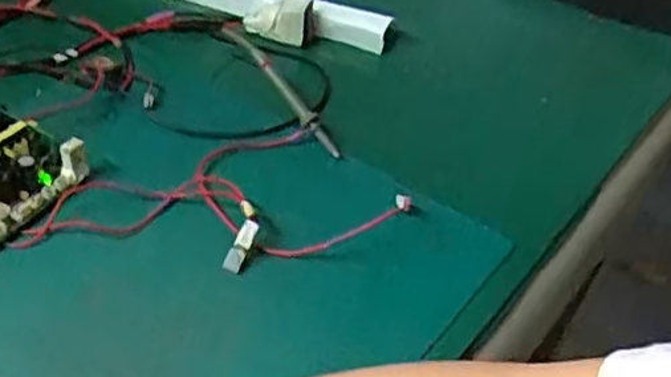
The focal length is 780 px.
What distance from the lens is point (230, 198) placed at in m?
0.513

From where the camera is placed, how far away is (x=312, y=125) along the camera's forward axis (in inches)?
22.89

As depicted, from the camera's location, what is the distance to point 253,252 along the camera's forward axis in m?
0.493

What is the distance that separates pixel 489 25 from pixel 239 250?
0.431 meters

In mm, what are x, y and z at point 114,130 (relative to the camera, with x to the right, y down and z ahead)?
(-167, -43, 580)

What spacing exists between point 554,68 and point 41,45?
1.645 feet

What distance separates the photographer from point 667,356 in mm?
299

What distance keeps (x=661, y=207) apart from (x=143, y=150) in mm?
1140

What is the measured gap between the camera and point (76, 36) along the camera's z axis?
0.673m

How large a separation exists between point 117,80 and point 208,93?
99 millimetres

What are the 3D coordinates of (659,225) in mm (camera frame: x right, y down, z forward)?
(584, 75, 1503)

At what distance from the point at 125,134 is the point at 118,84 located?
40 mm

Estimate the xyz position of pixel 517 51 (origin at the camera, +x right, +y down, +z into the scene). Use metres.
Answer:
(0.176, -0.132, 0.825)

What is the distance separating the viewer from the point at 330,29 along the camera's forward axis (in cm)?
70.2

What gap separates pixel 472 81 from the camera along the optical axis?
0.856m

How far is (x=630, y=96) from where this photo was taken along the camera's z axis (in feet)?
2.827

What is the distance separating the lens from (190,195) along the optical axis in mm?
518
